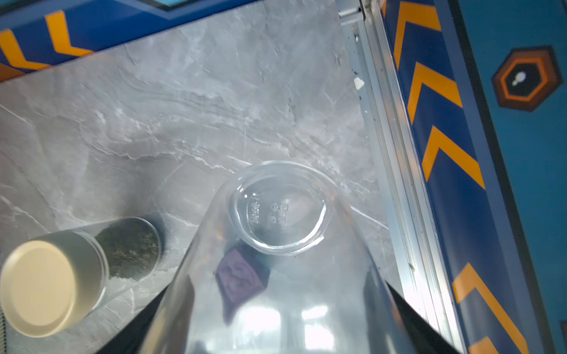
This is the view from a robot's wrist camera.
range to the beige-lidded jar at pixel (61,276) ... 6.8 in
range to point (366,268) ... 6.7 in
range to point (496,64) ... 6.6 in
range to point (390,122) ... 11.6 in
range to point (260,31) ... 11.3 in
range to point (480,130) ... 7.7 in
